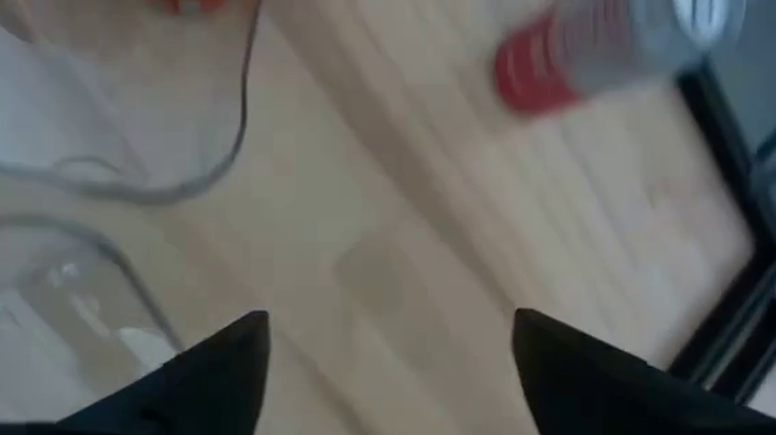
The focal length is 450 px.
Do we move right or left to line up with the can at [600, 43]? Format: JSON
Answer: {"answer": "right"}
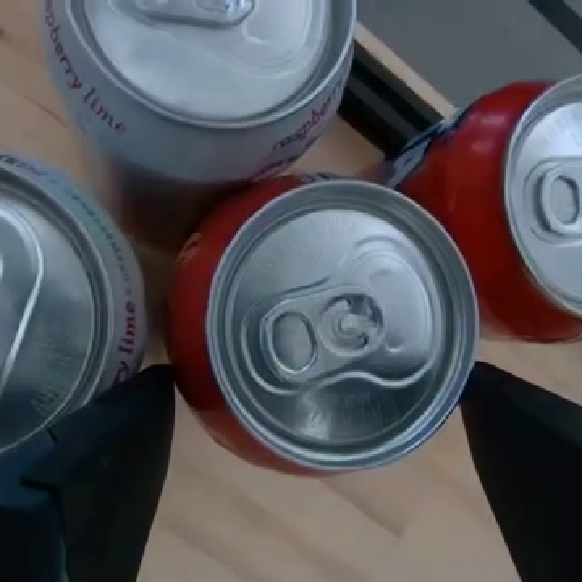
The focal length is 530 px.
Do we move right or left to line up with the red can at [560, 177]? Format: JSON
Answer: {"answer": "right"}
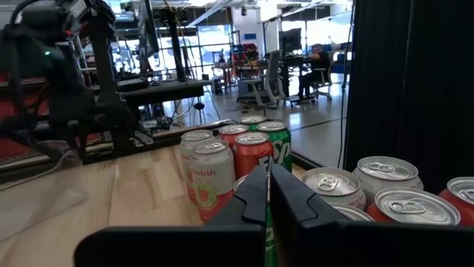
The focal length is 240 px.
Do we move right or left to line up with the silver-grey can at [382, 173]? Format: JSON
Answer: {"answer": "right"}
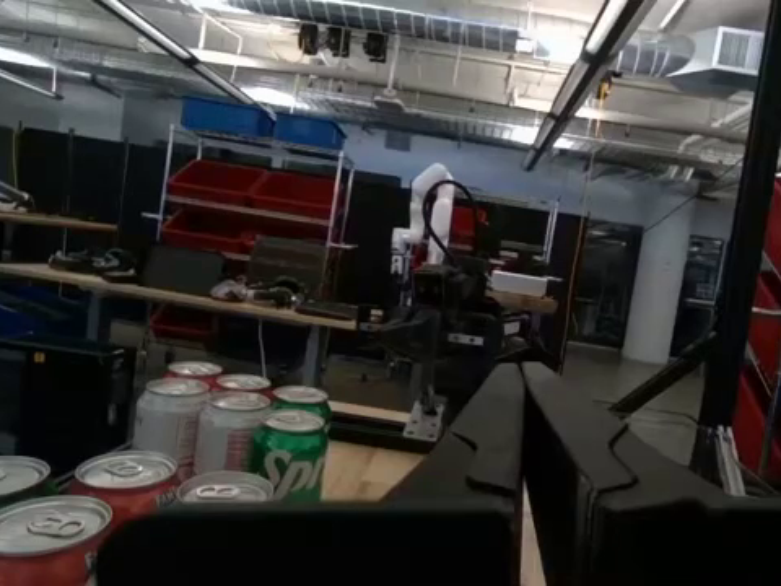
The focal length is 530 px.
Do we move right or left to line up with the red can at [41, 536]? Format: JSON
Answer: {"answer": "left"}
